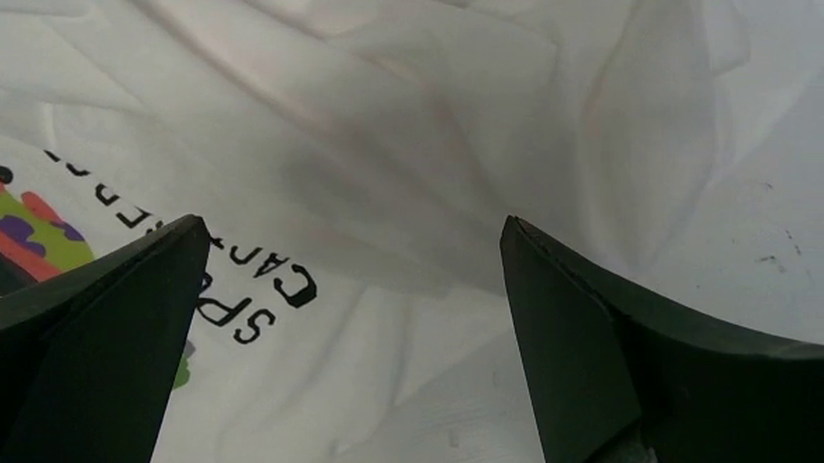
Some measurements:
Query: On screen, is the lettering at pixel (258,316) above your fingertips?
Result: No.
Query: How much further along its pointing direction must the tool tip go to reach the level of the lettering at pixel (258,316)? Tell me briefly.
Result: About 1.2in, forward only.
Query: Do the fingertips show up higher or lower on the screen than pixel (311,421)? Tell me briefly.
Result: The fingertips are higher in the photo.
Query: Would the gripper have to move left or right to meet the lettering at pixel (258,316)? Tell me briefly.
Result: Left, judging by the image.
